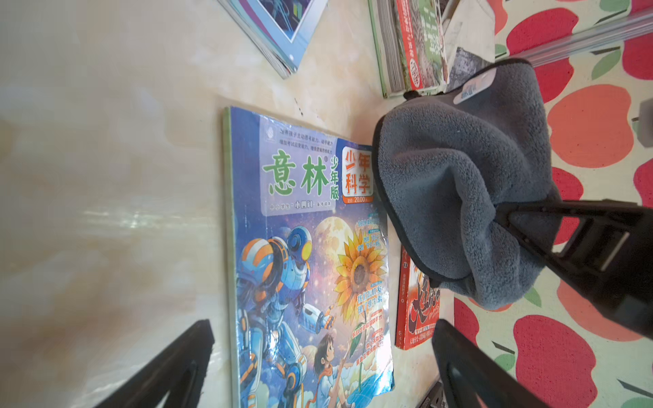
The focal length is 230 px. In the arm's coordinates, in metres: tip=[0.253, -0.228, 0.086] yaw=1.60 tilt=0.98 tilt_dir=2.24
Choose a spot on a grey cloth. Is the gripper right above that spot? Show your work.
Grey cloth: at (463, 157)
Where the gripper would land: (236, 293)
Gap right in the image ≈ 0.133 m
Gap up in the image ≈ 0.086 m
Image right, in the arm's axes = (cos(yaw), sin(yaw)) = (cos(1.60), sin(1.60)) = (-0.029, 1.000)
Image up, in the arm's axes = (-sin(yaw), cos(yaw)) = (-1.000, -0.029)
Move = gap right · image right + gap up · image up = 0.133 · (-0.029, 1.000) + 0.086 · (-1.000, -0.029) = (-0.090, 0.131) m
Target = tip + move = (0.253, -0.228) + (-0.090, 0.131) = (0.163, -0.097) m
Length of the move = √((-0.090)² + 0.131²) = 0.159 m
Lined up (within 0.02 m)? 0.159 ≥ 0.02, so no
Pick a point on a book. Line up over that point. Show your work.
Book: at (307, 228)
Where the gripper would land: (236, 293)
Gap right in the image ≈ 0.059 m
Gap up in the image ≈ 0.034 m
Image right, in the arm's axes = (cos(yaw), sin(yaw)) = (cos(1.60), sin(1.60)) = (-0.029, 1.000)
Image up, in the arm's axes = (-sin(yaw), cos(yaw)) = (-1.000, -0.029)
Move = gap right · image right + gap up · image up = 0.059 · (-0.029, 1.000) + 0.034 · (-1.000, -0.029) = (-0.036, 0.058) m
Target = tip + move = (0.253, -0.228) + (-0.036, 0.058) = (0.217, -0.170) m
Length of the move = √((-0.036)² + 0.058²) = 0.068 m
Lined up before the move (within 0.02 m)? 0.068 ≥ 0.02, so no
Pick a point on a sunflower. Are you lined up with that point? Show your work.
Sunflower: at (361, 271)
Where the gripper would land: (236, 293)
Gap right in the image ≈ 0.138 m
Gap up in the image ≈ -0.011 m (measured in the arm's xy plane; from this camera angle, the point appears above the landing spot)
Image right, in the arm's axes = (cos(yaw), sin(yaw)) = (cos(1.60), sin(1.60)) = (-0.029, 1.000)
Image up, in the arm's axes = (-sin(yaw), cos(yaw)) = (-1.000, -0.029)
Move = gap right · image right + gap up · image up = 0.138 · (-0.029, 1.000) + (-0.011) · (-1.000, -0.029) = (0.007, 0.138) m
Target = tip + move = (0.253, -0.228) + (0.007, 0.138) = (0.260, -0.090) m
Length of the move = √(0.007² + 0.138²) = 0.138 m
Lined up (within 0.02 m)? 0.138 ≥ 0.02, so no
